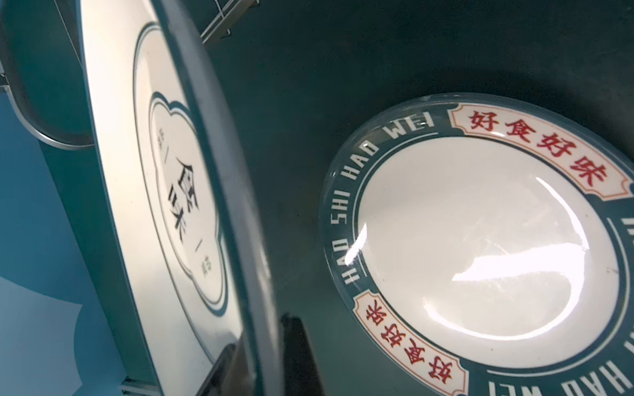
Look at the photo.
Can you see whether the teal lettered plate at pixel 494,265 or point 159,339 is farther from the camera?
teal lettered plate at pixel 494,265
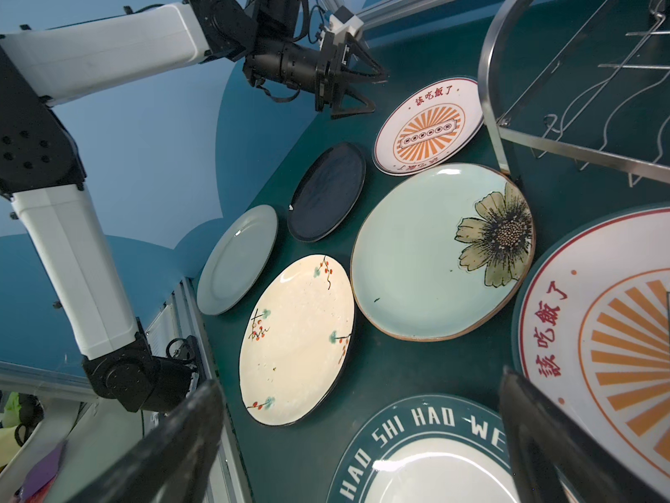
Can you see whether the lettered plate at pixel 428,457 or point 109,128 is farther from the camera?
point 109,128
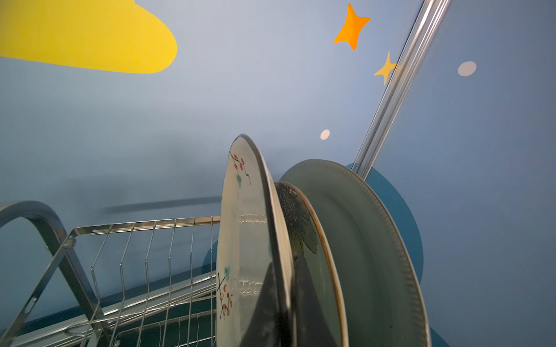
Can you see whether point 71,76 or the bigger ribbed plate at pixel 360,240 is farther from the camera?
point 71,76
